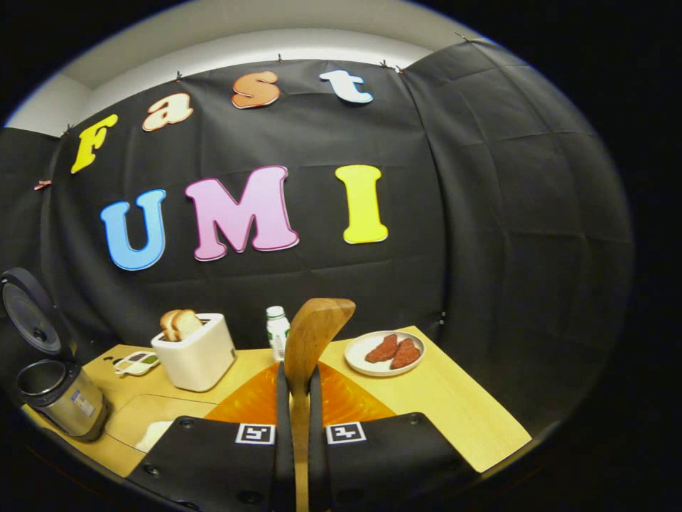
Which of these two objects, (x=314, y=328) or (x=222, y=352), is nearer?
(x=314, y=328)

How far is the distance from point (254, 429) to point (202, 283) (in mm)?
760

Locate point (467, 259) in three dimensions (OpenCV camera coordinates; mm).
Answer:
(511, 14, 810)

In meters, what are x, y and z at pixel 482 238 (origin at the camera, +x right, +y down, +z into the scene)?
(0.544, -0.076, 0.747)

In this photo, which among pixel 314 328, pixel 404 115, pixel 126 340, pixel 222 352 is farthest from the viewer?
pixel 404 115

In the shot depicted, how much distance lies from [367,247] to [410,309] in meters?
0.347

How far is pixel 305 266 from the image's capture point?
763 mm

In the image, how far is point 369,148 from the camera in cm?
80.1

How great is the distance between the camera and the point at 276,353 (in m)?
0.485

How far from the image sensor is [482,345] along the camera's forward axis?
0.729 meters

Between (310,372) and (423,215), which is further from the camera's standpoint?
(423,215)

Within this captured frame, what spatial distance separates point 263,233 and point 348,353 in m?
0.498

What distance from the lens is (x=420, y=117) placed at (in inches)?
33.80

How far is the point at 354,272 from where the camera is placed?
80.7 cm

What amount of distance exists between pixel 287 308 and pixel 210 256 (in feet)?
1.106

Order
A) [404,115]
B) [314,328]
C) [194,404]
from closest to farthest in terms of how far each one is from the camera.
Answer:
[314,328] < [194,404] < [404,115]

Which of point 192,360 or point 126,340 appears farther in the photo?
point 126,340

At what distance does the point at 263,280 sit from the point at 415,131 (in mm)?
963

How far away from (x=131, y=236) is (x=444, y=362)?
1103mm

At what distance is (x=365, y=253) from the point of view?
814mm

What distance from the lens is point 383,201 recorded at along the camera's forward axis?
823mm

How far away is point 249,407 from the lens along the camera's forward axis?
0.076 meters

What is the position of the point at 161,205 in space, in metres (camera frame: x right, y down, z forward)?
(-0.628, -0.215, 0.610)
